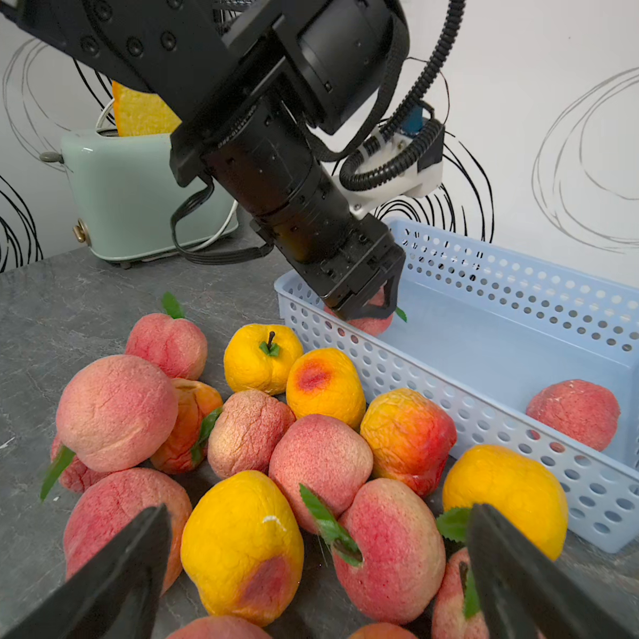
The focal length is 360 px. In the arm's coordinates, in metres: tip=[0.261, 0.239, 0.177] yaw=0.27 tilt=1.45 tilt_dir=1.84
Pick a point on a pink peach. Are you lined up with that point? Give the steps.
Pink peach: pixel (118, 400)
Where the gripper would land if lowered vertically: below the image
Error right in the image ≈ -0.120 m
Error up in the image ≈ 0.099 m
Image right, in the arm's axes = (cos(yaw), sin(yaw)) = (cos(0.27), sin(0.27)) = (0.964, 0.267)
Image up, in the arm's axes = (-sin(yaw), cos(yaw)) = (-0.267, 0.964)
Move = error right × image right + error up × image up = -0.120 × (0.964, 0.267) + 0.099 × (-0.267, 0.964) = (-0.142, 0.063) m
Goal = tip + move = (0.261, 0.239) + (-0.142, 0.063) = (0.119, 0.302) m
Distance to move = √((-0.142)² + 0.063²) = 0.155 m
Lined up (within 0.02 m)? 0.155 ≥ 0.02, so no
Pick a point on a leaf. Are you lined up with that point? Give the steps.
Leaf: pixel (335, 535)
Where the gripper would land if lowered vertically: below the image
Error right in the image ≈ 0.008 m
Error up in the image ≈ 0.055 m
Image right, in the arm's axes = (cos(yaw), sin(yaw)) = (cos(0.27), sin(0.27)) = (0.964, 0.267)
Image up, in the arm's axes = (-sin(yaw), cos(yaw)) = (-0.267, 0.964)
Move = error right × image right + error up × image up = 0.008 × (0.964, 0.267) + 0.055 × (-0.267, 0.964) = (-0.007, 0.055) m
Goal = tip + move = (0.261, 0.239) + (-0.007, 0.055) = (0.254, 0.294) m
Distance to move = √((-0.007)² + 0.055²) = 0.055 m
Lined up (within 0.02 m)? 0.055 ≥ 0.02, so no
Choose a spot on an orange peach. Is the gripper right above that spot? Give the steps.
Orange peach: pixel (409, 431)
Where the gripper would land if lowered vertically: below the image
Error right in the image ≈ 0.061 m
Error up in the image ≈ 0.115 m
Image right, in the arm's axes = (cos(yaw), sin(yaw)) = (cos(0.27), sin(0.27)) = (0.964, 0.267)
Image up, in the arm's axes = (-sin(yaw), cos(yaw)) = (-0.267, 0.964)
Move = error right × image right + error up × image up = 0.061 × (0.964, 0.267) + 0.115 × (-0.267, 0.964) = (0.028, 0.127) m
Goal = tip + move = (0.261, 0.239) + (0.028, 0.127) = (0.289, 0.366) m
Distance to move = √(0.028² + 0.127²) = 0.130 m
Lined up (within 0.02 m)? 0.130 ≥ 0.02, so no
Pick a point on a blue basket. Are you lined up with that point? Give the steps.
Blue basket: pixel (516, 325)
Where the gripper would land if lowered vertically: below the image
Error right in the image ≈ 0.246 m
Error up in the image ≈ 0.324 m
Image right, in the arm's axes = (cos(yaw), sin(yaw)) = (cos(0.27), sin(0.27)) = (0.964, 0.267)
Image up, in the arm's axes = (-sin(yaw), cos(yaw)) = (-0.267, 0.964)
Move = error right × image right + error up × image up = 0.246 × (0.964, 0.267) + 0.324 × (-0.267, 0.964) = (0.151, 0.378) m
Goal = tip + move = (0.261, 0.239) + (0.151, 0.378) = (0.412, 0.617) m
Distance to move = √(0.151² + 0.378²) = 0.407 m
Lined up (within 0.02 m)? 0.407 ≥ 0.02, so no
